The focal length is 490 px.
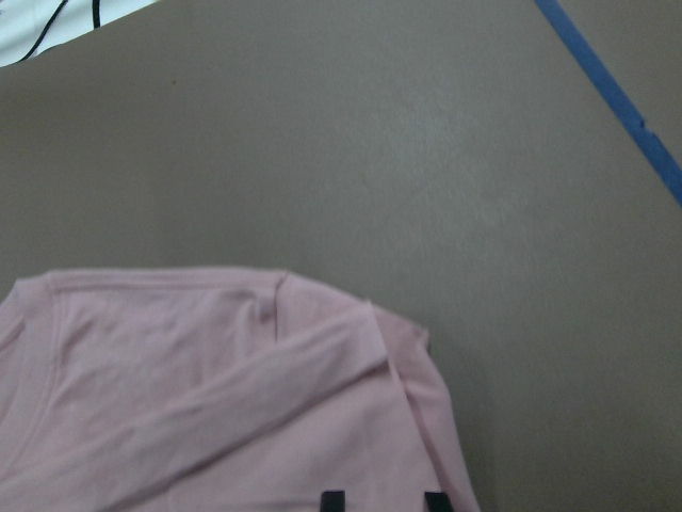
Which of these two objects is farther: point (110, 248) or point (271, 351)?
point (110, 248)

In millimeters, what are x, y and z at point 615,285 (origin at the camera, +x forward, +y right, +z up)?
(210, 117, -13)

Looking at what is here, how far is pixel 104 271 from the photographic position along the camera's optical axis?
0.267 m

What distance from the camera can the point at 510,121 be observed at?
0.250 metres

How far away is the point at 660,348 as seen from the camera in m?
0.198

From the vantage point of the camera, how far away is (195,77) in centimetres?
30.8

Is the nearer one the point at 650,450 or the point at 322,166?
the point at 650,450

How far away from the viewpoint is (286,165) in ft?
0.882

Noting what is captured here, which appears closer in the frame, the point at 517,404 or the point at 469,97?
the point at 517,404

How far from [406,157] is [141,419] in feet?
0.599

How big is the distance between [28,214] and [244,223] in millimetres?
141

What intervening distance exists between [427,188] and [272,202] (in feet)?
0.268

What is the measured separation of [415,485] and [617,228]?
0.141 metres

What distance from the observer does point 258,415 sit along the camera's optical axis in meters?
0.220

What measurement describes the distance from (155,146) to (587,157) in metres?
0.236

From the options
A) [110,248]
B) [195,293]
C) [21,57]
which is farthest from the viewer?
[21,57]

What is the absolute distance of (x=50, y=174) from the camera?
0.993ft

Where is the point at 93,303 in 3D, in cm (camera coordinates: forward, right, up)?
(26.1, -13.2, -2.6)

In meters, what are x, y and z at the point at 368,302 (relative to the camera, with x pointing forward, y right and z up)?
(0.227, 0.012, -0.022)

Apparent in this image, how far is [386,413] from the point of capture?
210 mm

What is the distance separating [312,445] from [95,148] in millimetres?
222

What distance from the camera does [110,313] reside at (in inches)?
10.13

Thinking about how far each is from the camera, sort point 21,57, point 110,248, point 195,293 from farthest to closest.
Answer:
point 21,57, point 110,248, point 195,293
